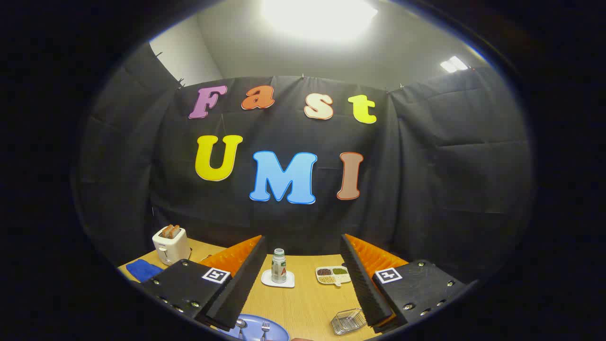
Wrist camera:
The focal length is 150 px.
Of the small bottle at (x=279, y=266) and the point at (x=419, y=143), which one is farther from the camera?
The point at (x=419, y=143).
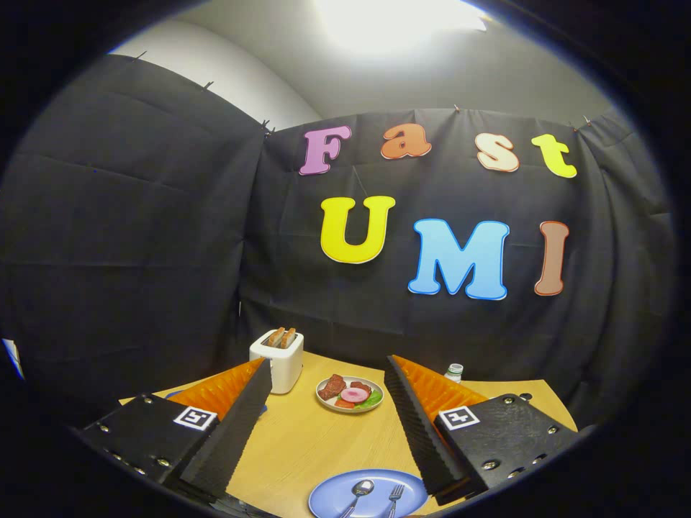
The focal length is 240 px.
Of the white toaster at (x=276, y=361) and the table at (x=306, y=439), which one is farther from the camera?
The white toaster.
